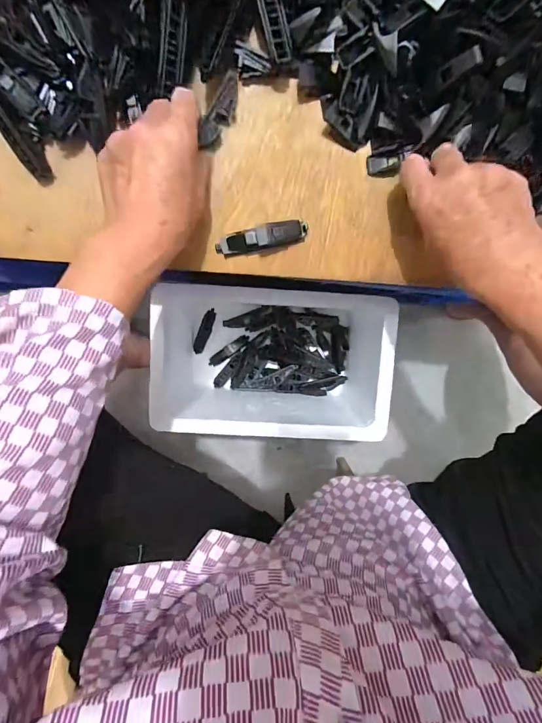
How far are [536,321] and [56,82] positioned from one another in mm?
397

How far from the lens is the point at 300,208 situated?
14.01 inches

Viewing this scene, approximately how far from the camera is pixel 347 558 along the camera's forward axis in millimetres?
336

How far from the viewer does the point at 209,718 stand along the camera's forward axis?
162 mm

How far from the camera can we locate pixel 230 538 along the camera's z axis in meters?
0.334

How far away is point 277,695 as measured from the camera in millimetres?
170

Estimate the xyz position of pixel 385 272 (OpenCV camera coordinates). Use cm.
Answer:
(10.9, -8.4, 36.6)

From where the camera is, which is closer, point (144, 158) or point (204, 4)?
point (144, 158)

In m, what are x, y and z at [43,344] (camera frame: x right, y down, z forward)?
(-0.135, -0.010, 0.230)

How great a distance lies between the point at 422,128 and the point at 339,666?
1.274ft

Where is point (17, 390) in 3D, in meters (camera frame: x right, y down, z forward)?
(-0.145, 0.017, 0.222)

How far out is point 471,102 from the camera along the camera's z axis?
317 mm

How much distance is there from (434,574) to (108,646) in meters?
0.282

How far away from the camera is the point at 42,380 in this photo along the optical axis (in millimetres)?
229

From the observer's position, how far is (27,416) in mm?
223

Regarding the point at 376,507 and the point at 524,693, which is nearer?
the point at 524,693

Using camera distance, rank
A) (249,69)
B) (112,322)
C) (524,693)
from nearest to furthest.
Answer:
(524,693)
(112,322)
(249,69)

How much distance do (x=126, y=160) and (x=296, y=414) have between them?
38.3 cm

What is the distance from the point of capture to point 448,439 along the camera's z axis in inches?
27.28

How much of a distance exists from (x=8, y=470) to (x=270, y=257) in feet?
0.856

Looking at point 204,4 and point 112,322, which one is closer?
point 112,322

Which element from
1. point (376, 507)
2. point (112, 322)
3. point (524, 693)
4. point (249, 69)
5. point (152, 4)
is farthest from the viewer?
point (376, 507)

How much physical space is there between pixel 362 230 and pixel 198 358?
1.268ft
